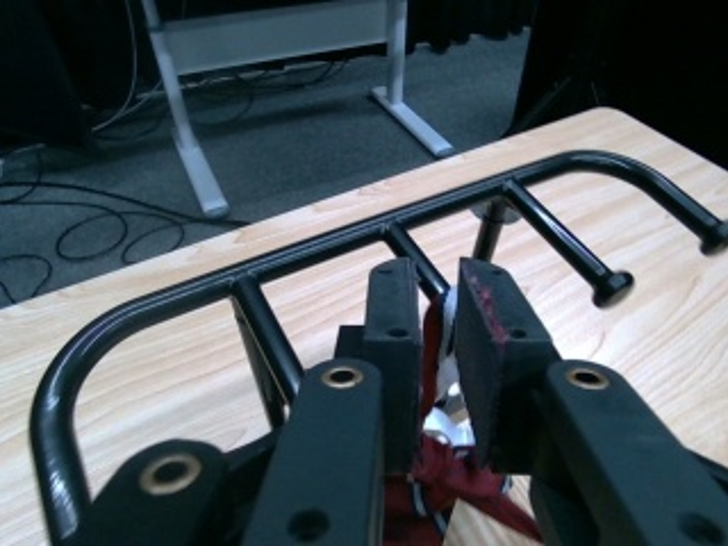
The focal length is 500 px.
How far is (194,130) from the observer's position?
1.682 meters

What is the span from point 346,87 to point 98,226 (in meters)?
1.025

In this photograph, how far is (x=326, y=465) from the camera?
0.055 m

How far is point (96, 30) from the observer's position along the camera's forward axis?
5.097 ft

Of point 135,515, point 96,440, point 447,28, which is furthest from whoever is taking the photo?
point 447,28

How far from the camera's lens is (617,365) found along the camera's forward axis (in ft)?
1.075

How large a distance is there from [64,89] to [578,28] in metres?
1.352

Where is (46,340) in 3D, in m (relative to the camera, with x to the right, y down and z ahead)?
(-0.216, 0.046, 0.346)

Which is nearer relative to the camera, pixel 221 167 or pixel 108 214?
pixel 108 214

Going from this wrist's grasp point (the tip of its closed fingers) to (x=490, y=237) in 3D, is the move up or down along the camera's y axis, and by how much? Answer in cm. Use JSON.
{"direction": "up", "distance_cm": 2.0}

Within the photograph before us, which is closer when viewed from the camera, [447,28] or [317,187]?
[317,187]

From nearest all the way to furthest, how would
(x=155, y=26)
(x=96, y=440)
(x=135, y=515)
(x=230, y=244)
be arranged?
(x=135, y=515) → (x=96, y=440) → (x=230, y=244) → (x=155, y=26)

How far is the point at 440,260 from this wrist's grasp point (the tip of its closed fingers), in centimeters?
28.9

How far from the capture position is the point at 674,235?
41.8 centimetres

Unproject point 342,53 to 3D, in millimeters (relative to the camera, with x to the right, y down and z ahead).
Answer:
(-82, -868, 1954)

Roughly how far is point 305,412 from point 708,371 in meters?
0.360

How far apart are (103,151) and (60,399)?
175.6cm

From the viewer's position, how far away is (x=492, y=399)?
0.078 m

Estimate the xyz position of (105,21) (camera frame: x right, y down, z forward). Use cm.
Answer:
(-79.2, -77.4, 154.8)

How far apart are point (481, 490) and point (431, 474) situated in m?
0.020

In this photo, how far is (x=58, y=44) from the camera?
60.40 inches

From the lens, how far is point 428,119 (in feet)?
5.838

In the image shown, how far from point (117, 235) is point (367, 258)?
3.849 feet

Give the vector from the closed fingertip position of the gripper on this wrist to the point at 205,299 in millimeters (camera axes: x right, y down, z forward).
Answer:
(-55, -1, 13)

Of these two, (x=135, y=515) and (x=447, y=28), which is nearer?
(x=135, y=515)

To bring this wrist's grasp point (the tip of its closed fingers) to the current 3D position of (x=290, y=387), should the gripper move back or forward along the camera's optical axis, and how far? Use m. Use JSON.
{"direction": "back", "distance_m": 0.019}

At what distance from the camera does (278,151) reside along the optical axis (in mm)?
1607
